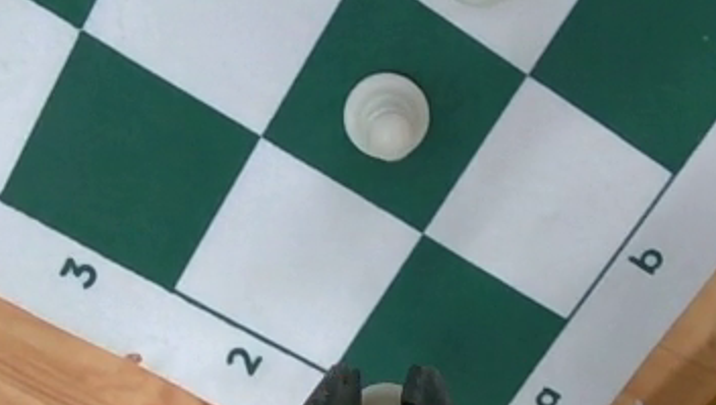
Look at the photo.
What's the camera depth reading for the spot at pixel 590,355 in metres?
0.185 m
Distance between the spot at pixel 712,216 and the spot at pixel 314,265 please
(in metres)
0.083 m
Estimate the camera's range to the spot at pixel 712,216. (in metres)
0.176 m
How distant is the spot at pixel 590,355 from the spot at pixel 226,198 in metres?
0.084 m
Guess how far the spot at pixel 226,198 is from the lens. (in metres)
0.174 m
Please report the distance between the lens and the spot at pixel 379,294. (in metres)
0.180 m
